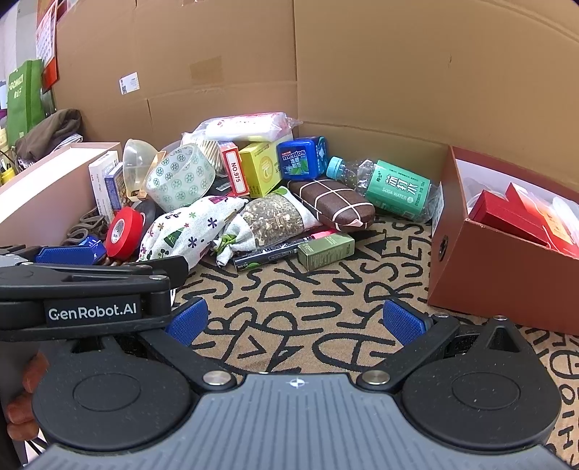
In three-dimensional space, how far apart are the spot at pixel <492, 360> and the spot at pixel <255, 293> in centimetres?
24.0 cm.
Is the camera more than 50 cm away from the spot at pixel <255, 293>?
No.
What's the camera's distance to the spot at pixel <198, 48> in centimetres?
36.4 cm.
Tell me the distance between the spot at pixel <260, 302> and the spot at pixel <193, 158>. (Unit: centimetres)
18.8 cm.
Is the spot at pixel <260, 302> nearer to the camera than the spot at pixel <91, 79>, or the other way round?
The spot at pixel <260, 302>.
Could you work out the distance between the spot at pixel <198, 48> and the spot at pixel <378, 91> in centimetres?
31.2 cm.
